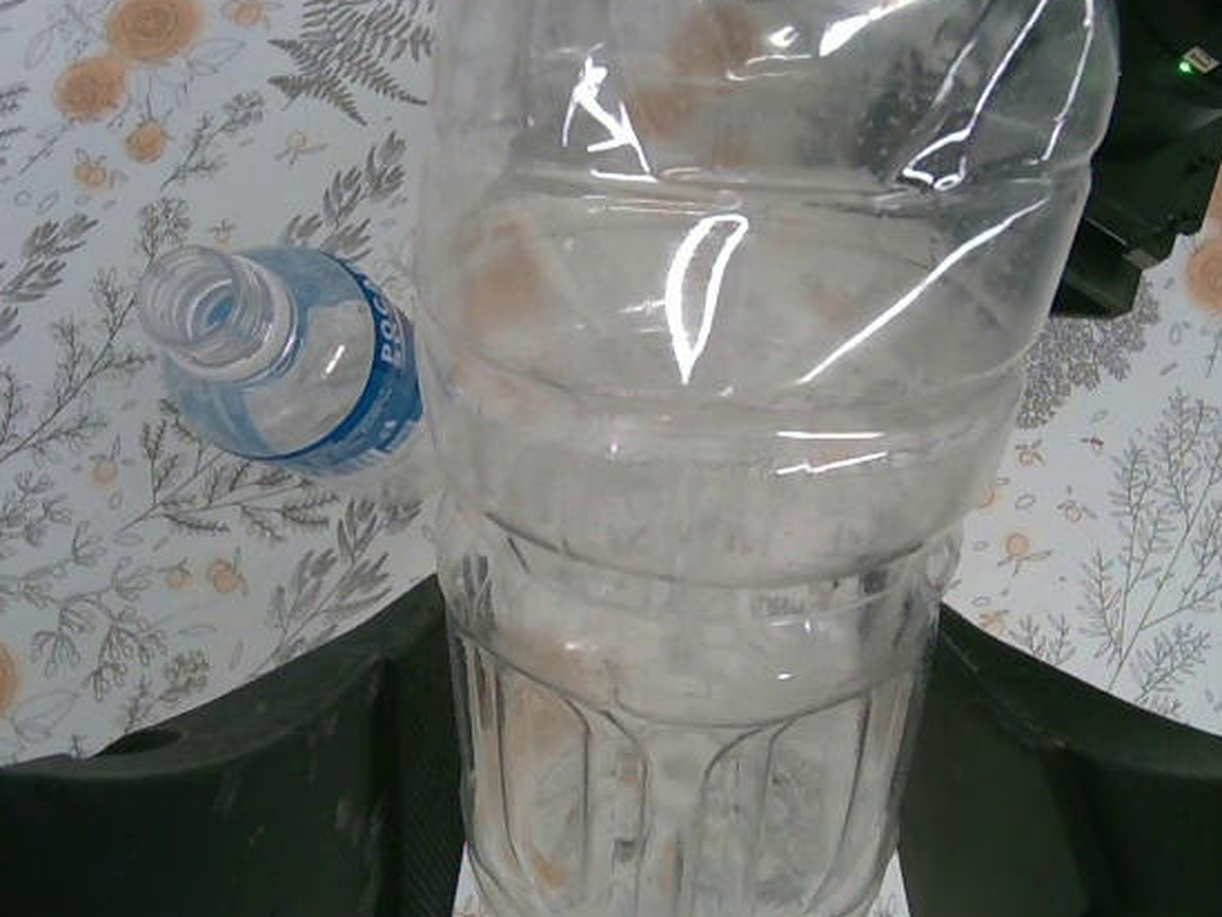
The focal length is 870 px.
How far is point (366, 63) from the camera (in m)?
0.384
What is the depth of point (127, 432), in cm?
35.6
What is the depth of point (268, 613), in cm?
34.3
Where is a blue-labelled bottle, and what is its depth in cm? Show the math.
Location: (299, 359)
Endpoints: (164, 359), (413, 364)
Span in the image = sqrt((413 - 164)^2 + (364 - 359)^2) = 249 px
Actual span: about 6.5 cm
Depth = focal length * actual span / span in the image = 870 * 6.5 / 249 = 22.7 cm
